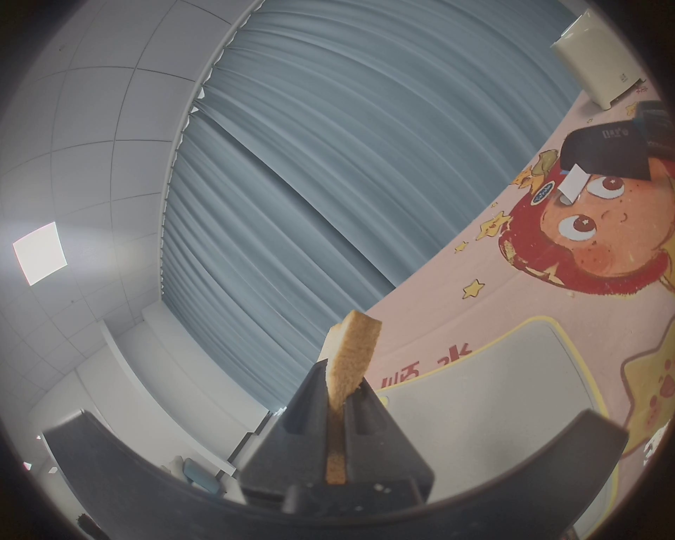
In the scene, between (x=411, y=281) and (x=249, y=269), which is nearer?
(x=411, y=281)

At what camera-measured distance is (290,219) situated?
41.66 inches

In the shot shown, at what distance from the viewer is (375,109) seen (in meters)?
0.705

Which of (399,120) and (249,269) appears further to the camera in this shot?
(249,269)

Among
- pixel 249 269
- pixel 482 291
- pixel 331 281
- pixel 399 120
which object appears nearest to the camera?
pixel 482 291

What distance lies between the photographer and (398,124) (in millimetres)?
706

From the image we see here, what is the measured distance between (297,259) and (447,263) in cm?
94.5

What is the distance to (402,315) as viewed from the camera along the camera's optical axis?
349mm

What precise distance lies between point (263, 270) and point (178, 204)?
4.124 ft

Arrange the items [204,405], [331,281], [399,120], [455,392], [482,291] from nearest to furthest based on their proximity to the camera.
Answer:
1. [455,392]
2. [482,291]
3. [399,120]
4. [331,281]
5. [204,405]

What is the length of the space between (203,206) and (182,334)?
245.6 cm

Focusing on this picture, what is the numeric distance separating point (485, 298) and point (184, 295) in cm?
286.8

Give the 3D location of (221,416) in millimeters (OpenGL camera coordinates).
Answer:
(-1871, -2350, -2122)

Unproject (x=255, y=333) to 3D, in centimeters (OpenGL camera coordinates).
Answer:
(-80.6, -62.9, -164.9)

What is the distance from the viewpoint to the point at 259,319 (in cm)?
153.8

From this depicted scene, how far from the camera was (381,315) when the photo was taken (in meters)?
0.439

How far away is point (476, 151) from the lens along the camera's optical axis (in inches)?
24.75

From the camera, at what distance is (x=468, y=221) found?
77.5cm

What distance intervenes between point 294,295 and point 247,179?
862mm

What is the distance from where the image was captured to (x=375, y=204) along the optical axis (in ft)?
2.923

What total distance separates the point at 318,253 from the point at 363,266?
27.7 centimetres

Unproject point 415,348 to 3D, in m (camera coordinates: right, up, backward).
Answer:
(0.111, -0.113, -0.236)

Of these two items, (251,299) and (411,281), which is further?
(251,299)
